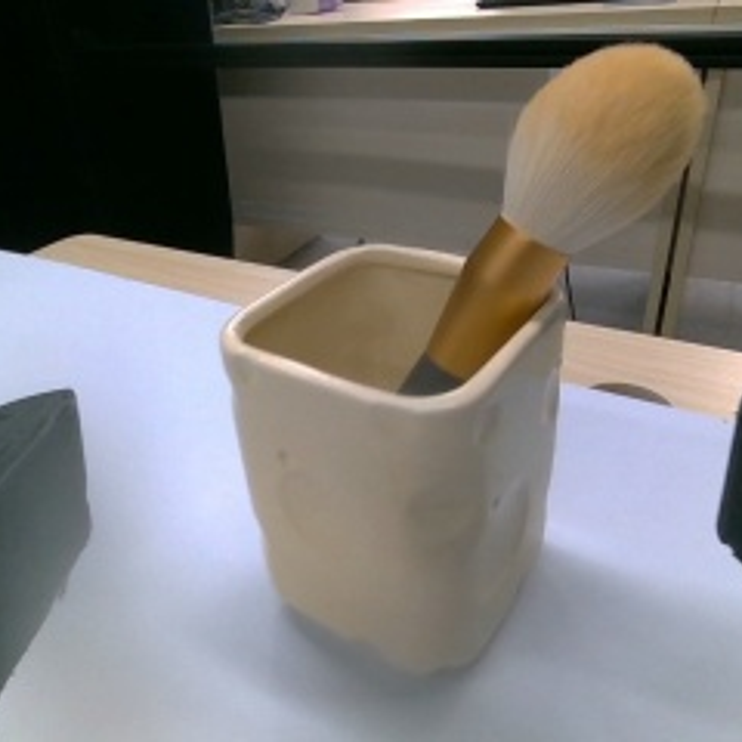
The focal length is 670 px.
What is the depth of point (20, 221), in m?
1.449
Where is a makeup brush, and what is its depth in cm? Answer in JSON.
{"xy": [604, 137], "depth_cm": 15.2}
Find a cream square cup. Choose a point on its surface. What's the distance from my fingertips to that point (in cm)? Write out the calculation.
Where the fingertips would meet: pixel (395, 408), depth ≈ 11.2 cm
Cream square cup: pixel (394, 480), depth ≈ 16.5 cm
Ahead = object depth − fingertip depth = 16.5 − 11.2 = 5.3 cm
Right of the fingertips ≈ 0.4 cm
Down from the fingertips ≈ 2.1 cm
Straight-line distance = √(ahead² + right² + down²) = √(5.3² + 0.4² + 2.1²) = 5.7 cm
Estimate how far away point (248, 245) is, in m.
2.005
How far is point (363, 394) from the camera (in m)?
0.158
